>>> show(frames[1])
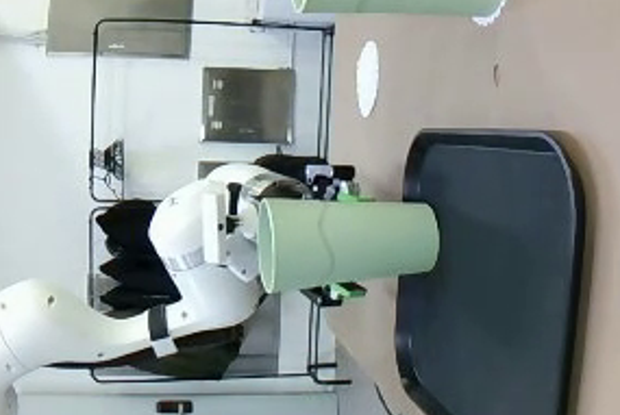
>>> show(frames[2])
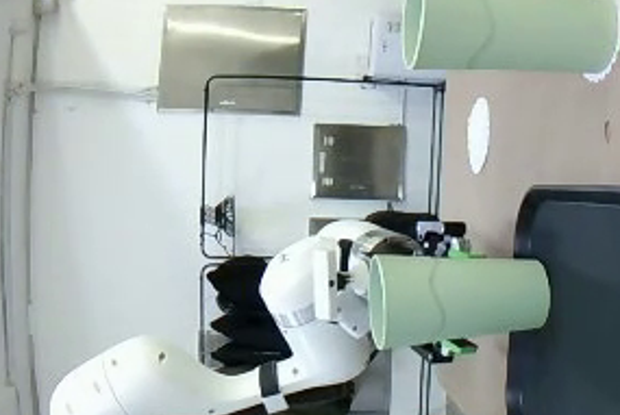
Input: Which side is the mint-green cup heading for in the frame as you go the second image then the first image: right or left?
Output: Left
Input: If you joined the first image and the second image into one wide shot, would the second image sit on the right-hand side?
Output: No
